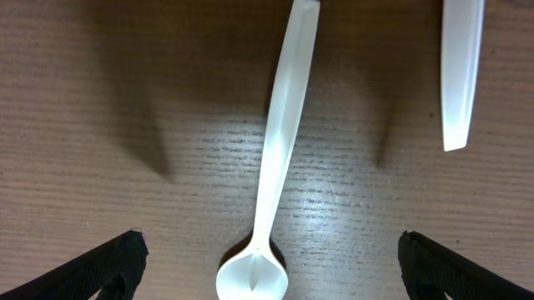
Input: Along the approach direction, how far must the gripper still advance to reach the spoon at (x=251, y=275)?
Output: 1.0 inches.
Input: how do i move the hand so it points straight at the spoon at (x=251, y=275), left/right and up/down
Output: Left 0.3 inches, down 1.8 inches.
